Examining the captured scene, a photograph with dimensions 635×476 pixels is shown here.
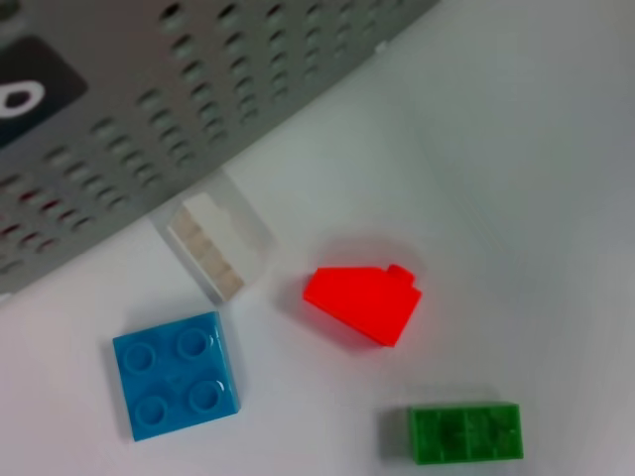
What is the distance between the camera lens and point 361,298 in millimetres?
179

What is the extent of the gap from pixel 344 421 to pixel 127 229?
0.299 feet

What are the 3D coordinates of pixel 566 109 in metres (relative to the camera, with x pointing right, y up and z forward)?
(0.084, 0.044, 0.202)

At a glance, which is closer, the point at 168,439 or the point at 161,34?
the point at 161,34

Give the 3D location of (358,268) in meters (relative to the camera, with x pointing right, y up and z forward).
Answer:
(0.014, -0.008, 0.181)

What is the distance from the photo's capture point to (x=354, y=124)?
199 mm

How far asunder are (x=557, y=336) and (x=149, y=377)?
0.126m

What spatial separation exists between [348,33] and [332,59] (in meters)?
0.011

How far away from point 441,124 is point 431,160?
13 millimetres

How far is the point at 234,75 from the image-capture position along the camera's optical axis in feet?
0.435

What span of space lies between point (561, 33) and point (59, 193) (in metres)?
0.168

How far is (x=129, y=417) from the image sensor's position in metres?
0.186

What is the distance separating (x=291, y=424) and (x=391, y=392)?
0.033 m

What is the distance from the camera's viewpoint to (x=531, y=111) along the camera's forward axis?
20.1 centimetres

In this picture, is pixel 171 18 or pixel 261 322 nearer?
pixel 171 18

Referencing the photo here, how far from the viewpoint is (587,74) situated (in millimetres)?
204

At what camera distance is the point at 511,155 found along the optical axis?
19.9 centimetres

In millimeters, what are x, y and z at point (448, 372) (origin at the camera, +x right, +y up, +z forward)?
(43, -41, 190)

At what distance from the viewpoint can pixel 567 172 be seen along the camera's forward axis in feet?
0.653

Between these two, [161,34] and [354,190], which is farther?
[354,190]

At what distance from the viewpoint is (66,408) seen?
0.185m
